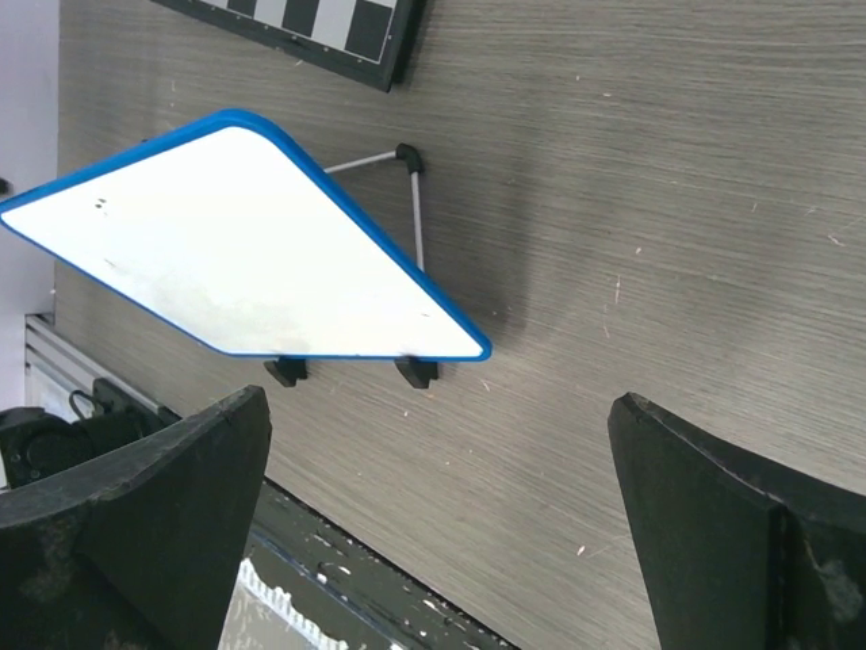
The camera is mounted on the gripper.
Are my finger tips less than 600 millimetres off from the chessboard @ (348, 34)? Return a boolean.
true
How far do I need to slide sideways to line up with the whiteboard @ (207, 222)? Reply in plain English.
My estimate is 126 millimetres left.
Looking at this photo, what's the depth of the whiteboard? Reply in plain English.
Close to 311 millimetres.
